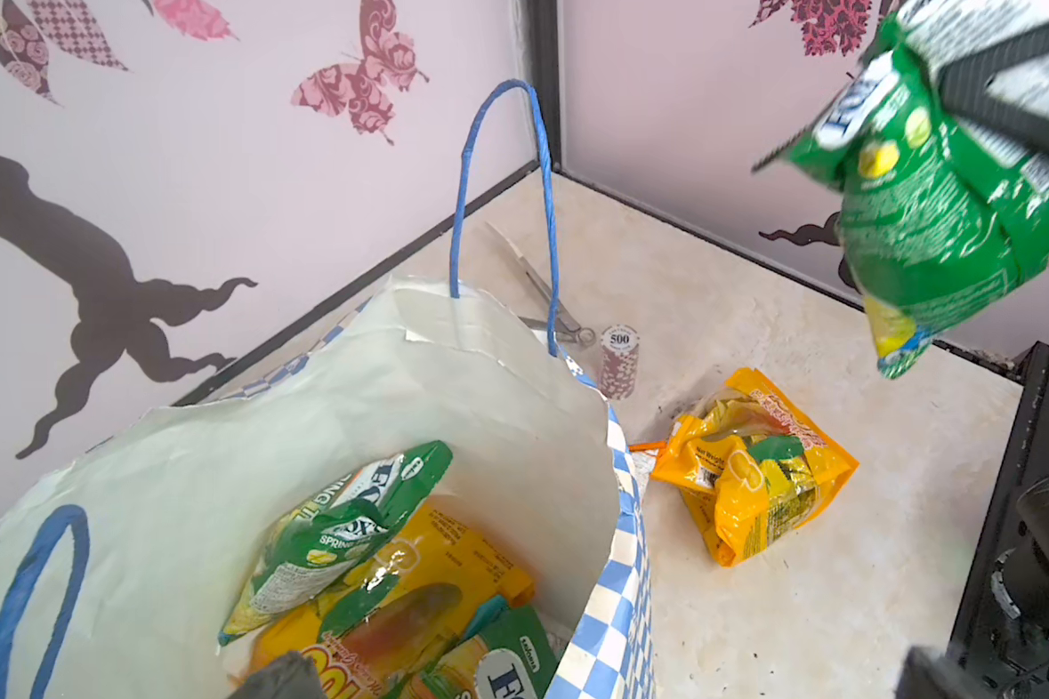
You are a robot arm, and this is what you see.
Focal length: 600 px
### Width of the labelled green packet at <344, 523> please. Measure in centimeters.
About 5.5 cm.

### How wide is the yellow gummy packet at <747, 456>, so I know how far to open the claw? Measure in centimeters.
About 13.3 cm.

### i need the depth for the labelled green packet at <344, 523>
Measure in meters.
About 0.369 m.

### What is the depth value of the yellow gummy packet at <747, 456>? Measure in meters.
About 0.494 m.

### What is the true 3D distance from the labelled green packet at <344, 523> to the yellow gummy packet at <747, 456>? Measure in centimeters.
About 30.8 cm.

